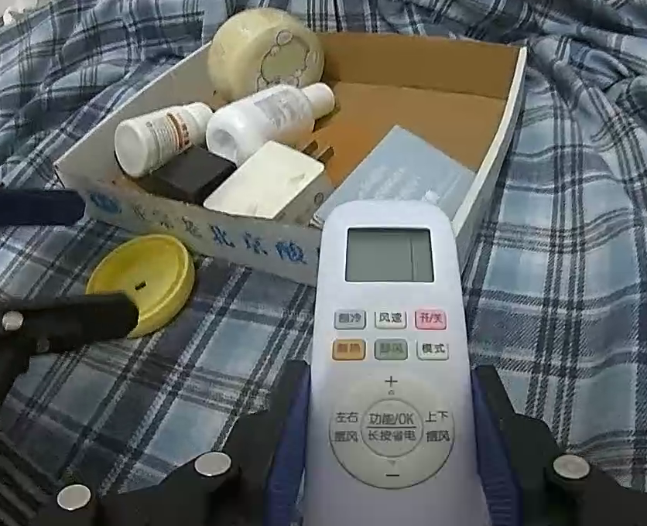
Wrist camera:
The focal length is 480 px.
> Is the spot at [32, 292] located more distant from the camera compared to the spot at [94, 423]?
Yes.
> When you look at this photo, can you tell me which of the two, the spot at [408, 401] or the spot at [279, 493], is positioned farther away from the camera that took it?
The spot at [408, 401].
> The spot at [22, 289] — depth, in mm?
248 millimeters.
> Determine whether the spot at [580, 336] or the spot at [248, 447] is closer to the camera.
The spot at [248, 447].
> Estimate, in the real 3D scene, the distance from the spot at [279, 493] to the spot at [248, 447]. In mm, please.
11 millimeters.
